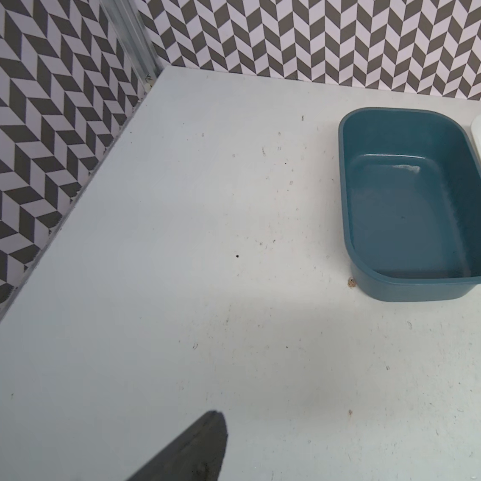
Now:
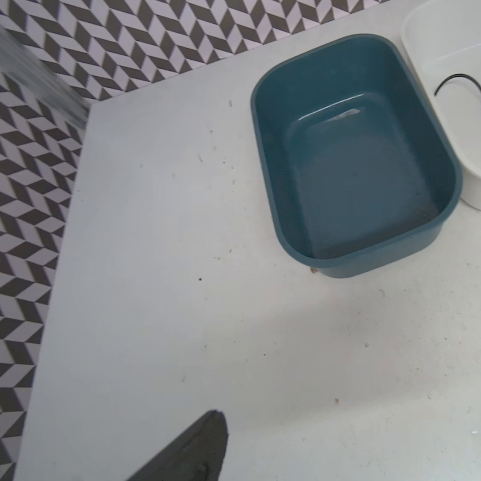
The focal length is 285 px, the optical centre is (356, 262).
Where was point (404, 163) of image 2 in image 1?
[447, 224]
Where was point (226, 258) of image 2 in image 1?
[268, 245]
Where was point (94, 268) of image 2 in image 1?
[126, 207]
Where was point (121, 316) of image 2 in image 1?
[142, 262]
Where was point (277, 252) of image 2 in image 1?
[320, 257]
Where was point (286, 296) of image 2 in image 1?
[319, 299]
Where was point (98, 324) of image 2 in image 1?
[115, 262]
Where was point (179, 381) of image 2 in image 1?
[189, 345]
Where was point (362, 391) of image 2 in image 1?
[376, 410]
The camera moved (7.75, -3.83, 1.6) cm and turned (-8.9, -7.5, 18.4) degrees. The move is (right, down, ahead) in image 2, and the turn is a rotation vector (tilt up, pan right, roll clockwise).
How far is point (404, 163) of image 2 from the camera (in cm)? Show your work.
Same point in image 1: (447, 224)
Lens distortion: small, but non-square pixels can throw off triangulation
Depth by eye ≈ 31.8 cm
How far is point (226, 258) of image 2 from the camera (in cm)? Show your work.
Same point in image 1: (268, 245)
Lens distortion: small
Without the rotation = (268, 245) rotated by (8.9, 7.5, -18.4) degrees = (298, 224)
Shift in x = 298 − 226 = 72 px
Pixels from centre = 298 − 356 = -58 px
Depth = (focal length × move right − pixels from centre × move ahead) / shift = (285 × 7.75 − (-58) × 1.6) / 72 = (2208.75 − (-92.8)) / 72 = 2301.55 / 72 = 32.0 cm
